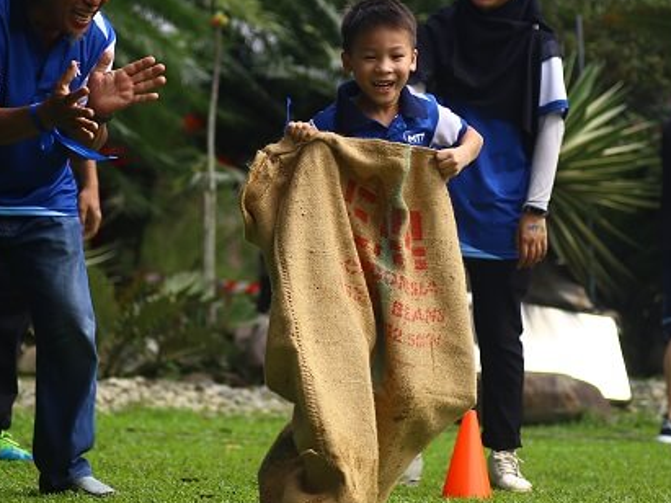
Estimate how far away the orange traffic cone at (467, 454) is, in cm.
607.8
